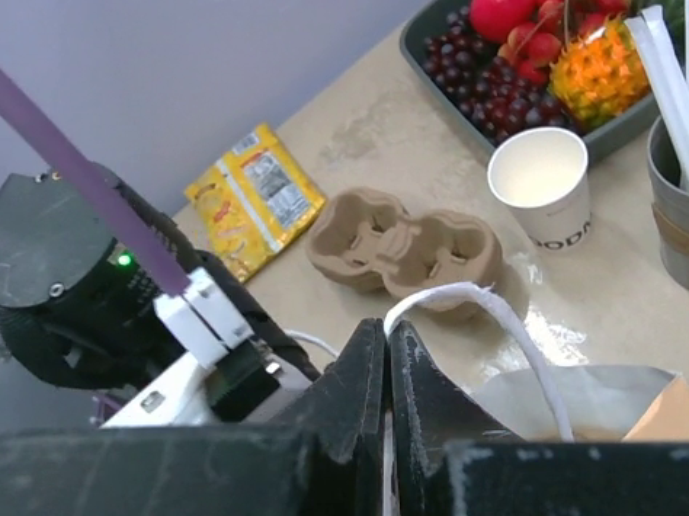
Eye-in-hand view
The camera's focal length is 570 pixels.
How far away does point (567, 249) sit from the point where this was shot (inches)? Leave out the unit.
22

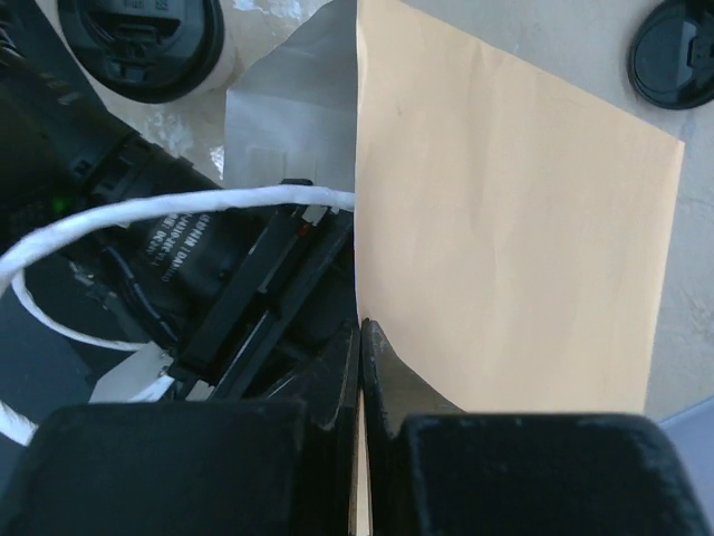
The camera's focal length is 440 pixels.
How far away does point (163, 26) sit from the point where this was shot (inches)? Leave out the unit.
10

